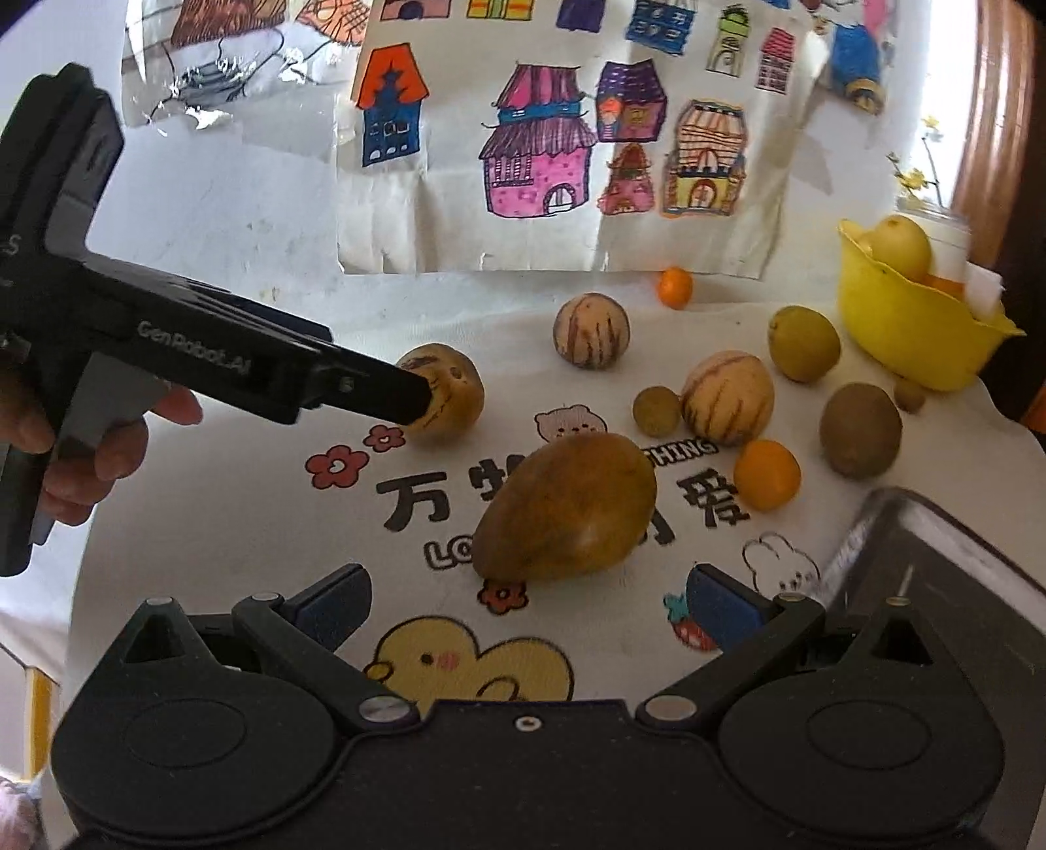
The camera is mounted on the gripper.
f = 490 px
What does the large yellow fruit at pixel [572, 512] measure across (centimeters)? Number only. 6.2
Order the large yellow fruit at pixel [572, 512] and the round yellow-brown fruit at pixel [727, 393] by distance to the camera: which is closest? large yellow fruit
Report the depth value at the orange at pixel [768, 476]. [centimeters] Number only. 21.2
